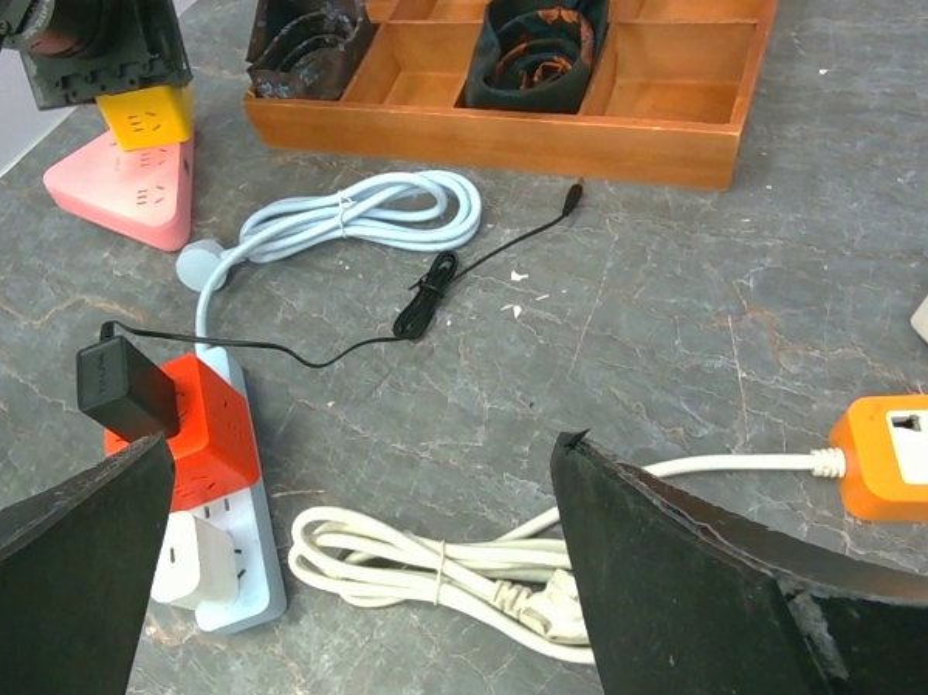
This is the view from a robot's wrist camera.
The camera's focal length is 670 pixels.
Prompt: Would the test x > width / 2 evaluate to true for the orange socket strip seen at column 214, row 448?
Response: no

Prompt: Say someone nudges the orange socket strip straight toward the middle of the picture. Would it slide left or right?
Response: right

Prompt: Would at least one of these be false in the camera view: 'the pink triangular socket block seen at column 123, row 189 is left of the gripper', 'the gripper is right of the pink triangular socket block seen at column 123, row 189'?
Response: no

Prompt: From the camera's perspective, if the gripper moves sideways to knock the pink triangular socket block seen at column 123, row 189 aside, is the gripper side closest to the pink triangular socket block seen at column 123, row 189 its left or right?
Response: left

